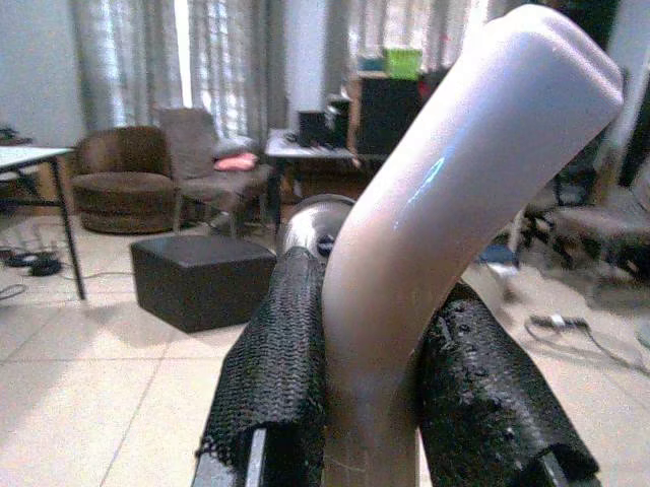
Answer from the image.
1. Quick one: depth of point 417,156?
0.066m
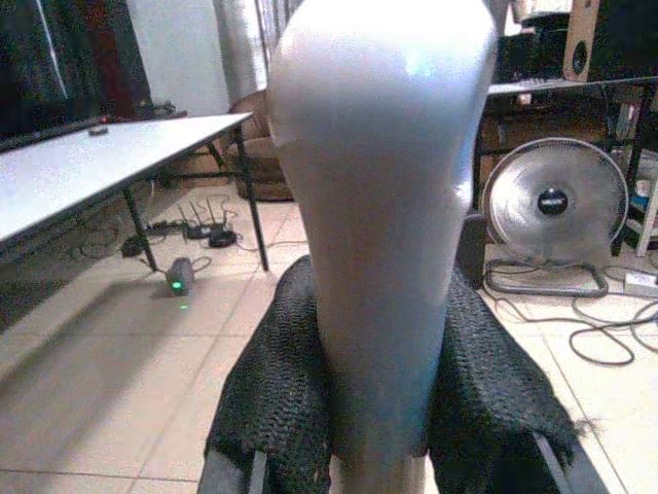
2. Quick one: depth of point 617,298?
1.294m
